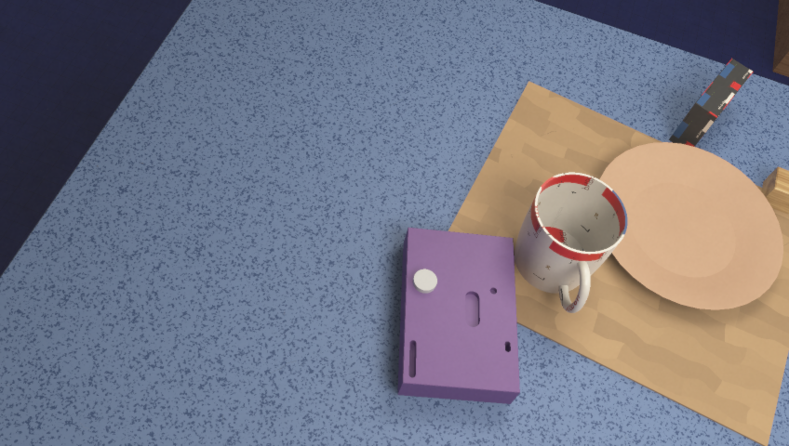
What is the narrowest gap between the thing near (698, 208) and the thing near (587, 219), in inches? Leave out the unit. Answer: 0.6
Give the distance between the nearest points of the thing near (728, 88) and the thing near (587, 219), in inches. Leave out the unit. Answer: 8.0
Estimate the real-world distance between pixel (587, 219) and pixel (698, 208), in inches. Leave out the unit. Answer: 6.5
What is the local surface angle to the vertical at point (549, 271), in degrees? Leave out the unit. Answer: 3
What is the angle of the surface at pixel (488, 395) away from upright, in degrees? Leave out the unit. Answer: 0
